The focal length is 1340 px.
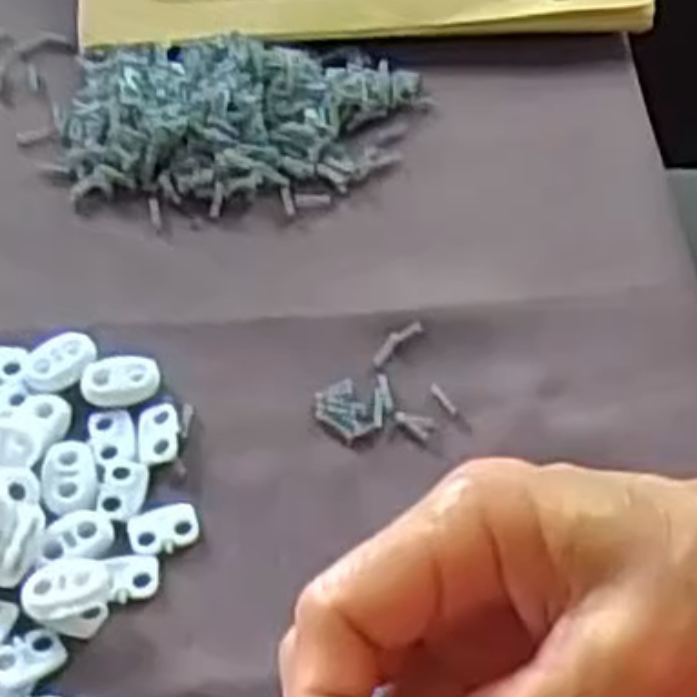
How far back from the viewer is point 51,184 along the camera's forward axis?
0.459 meters

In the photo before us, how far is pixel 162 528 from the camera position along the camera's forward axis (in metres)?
0.378

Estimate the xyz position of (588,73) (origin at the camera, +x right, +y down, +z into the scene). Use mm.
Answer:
(89, -101, 487)

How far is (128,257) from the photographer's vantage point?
44.0 centimetres

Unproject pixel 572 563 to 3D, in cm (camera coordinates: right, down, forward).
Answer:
(4.4, 4.2, 26.1)

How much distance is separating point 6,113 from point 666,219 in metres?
0.231

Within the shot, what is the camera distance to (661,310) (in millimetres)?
419

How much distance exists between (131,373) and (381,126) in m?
0.130

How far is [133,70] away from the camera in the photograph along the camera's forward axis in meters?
0.474

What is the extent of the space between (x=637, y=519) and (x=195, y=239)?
0.721ft

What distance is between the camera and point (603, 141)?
0.464 meters

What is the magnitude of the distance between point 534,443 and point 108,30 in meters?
0.223

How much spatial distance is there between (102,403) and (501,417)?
0.385 ft

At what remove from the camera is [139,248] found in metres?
0.443

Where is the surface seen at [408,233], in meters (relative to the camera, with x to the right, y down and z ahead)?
(0.020, -0.038, 0.443)

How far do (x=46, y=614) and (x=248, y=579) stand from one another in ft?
0.173

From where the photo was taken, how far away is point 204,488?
38.7 centimetres

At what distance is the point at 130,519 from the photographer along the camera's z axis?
380 millimetres
